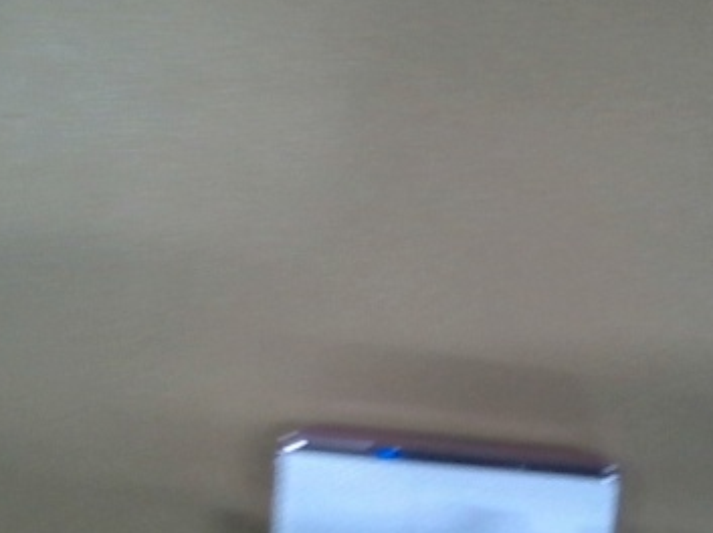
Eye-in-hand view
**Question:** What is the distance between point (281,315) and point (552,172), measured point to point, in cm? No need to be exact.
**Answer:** 7 cm

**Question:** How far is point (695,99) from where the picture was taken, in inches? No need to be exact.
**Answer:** 7 in

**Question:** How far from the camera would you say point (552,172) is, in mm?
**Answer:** 178 mm

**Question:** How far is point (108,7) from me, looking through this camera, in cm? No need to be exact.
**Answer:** 19 cm

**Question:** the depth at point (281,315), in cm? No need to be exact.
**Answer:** 19 cm

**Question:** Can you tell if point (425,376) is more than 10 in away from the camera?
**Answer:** No

